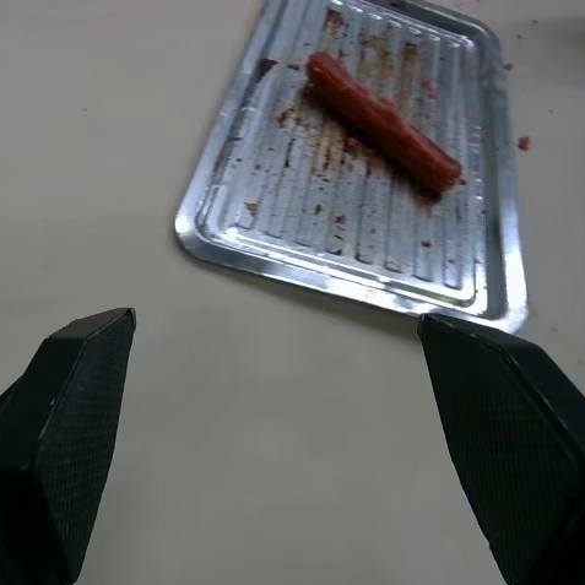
[request] how far apart the sausage @ [373, 115] and the tray @ [291, 202]
[reply] 0.064 m
[request] How much is the width of the sausage?
[reply] 0.019 m
[request] length the sausage please
[reply] 0.093 m
